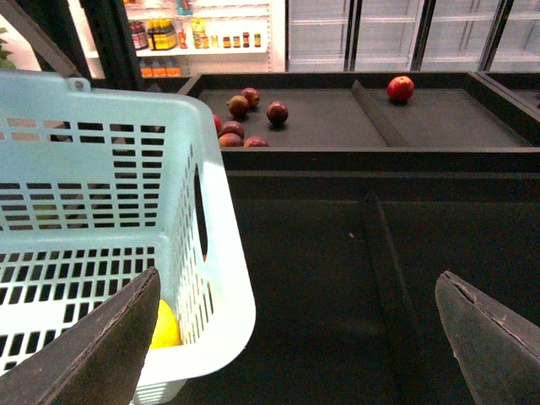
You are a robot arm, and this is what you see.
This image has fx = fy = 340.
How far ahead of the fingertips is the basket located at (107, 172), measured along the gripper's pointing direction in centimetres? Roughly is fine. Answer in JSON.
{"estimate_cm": 26}
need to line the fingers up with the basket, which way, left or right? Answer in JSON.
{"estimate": "left"}
